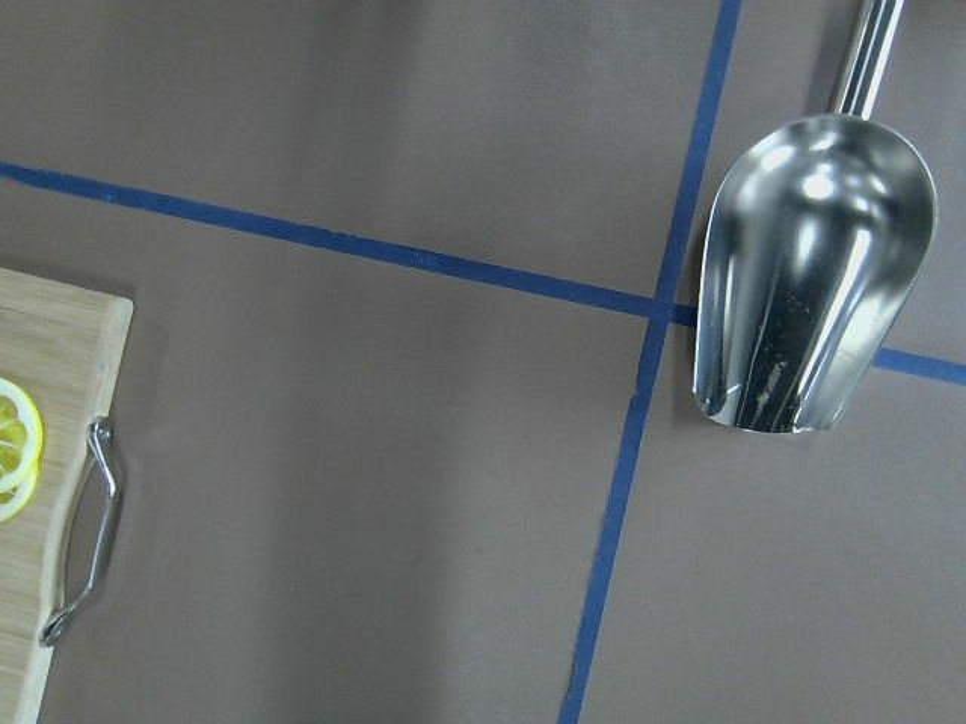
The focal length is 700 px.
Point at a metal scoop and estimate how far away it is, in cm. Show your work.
Pixel: (808, 272)
Endpoints: (739, 427), (888, 55)
Span in pixels = sqrt((888 - 739)^2 + (427 - 55)^2) = 401 px
Physical span: about 19.8 cm
Distance from the camera = focal length * physical span / span in pixels = 700 * 19.8 / 401 = 34.6 cm
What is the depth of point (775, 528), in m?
0.348
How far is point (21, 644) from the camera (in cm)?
34.6
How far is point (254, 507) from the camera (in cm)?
35.7
